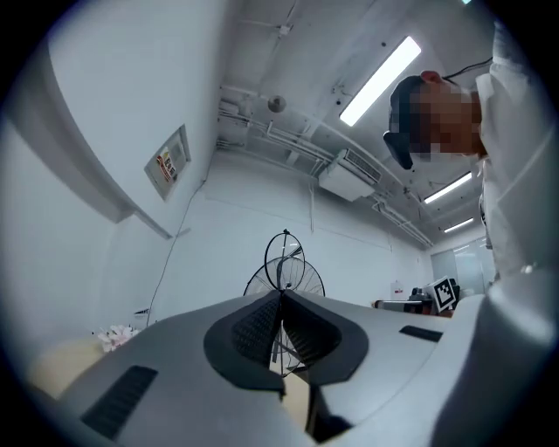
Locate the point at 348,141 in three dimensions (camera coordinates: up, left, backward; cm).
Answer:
(147.8, -122.8, -198.0)

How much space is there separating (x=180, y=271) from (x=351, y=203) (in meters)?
3.276

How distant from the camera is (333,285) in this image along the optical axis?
1837 mm

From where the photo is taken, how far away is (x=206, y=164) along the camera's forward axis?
1.706 meters

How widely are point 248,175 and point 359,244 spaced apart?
7.973 ft

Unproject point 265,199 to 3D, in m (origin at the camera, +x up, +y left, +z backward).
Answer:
(0.379, 0.205, -1.982)

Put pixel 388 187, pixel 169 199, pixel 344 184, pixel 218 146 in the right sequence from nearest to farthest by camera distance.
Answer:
1. pixel 169 199
2. pixel 218 146
3. pixel 344 184
4. pixel 388 187

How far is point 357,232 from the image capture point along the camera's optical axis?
248.0 cm

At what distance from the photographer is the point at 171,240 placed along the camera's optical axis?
126.6cm

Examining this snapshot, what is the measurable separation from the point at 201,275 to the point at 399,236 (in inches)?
196.30

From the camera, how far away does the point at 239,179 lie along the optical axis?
1939mm

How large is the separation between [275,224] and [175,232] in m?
1.288

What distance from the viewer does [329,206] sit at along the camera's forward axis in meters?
2.439

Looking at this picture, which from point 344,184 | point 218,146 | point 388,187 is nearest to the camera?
point 218,146

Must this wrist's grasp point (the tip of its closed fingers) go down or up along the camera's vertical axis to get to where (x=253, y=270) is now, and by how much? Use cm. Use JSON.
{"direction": "down", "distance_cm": 51.0}

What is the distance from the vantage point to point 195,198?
155.3cm

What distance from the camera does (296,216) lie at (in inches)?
81.62

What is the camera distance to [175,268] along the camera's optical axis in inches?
47.34

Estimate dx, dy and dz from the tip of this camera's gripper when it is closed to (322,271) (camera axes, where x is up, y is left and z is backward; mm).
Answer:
(-655, -645, -1764)

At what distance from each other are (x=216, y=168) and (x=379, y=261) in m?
3.666

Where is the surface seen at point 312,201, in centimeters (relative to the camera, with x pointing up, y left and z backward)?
(40.9, -58.3, -228.2)

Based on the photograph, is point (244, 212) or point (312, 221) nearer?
point (244, 212)

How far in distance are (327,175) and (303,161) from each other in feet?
1.801

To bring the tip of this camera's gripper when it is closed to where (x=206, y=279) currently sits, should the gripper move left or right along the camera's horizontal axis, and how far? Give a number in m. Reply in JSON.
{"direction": "left", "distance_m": 0.821}

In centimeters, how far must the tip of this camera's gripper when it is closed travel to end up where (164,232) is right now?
152.8

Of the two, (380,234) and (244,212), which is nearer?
(244,212)

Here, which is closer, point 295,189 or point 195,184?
point 195,184
